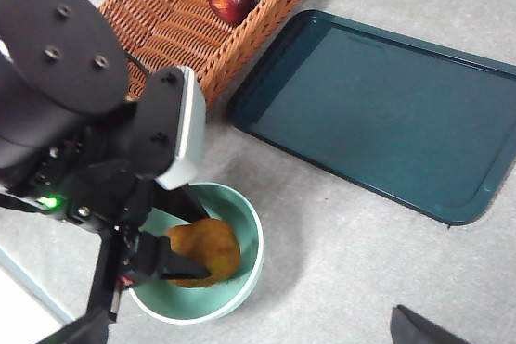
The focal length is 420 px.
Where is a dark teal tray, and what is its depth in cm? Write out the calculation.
Location: (381, 109)
Opposite edges: (268, 49), (515, 159)
Span in pixels = sqrt((515 - 268)^2 + (159 - 49)^2) = 270 px
True span: about 27.0 cm
Depth = focal length * true span / span in pixels = 420 * 27.0 / 270 = 42.0 cm
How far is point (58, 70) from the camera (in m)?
0.163
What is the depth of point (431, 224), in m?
0.349
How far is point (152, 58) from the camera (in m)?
0.505
